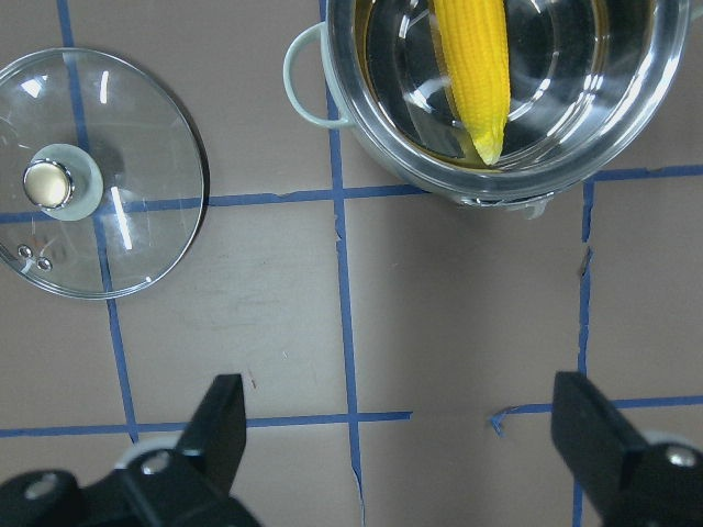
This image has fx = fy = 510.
Find the lid. Give the pixel, then the depth in cm.
(120, 231), 51 cm
At which pixel can you see the corn, and how far away, in cm?
(473, 66), 39 cm
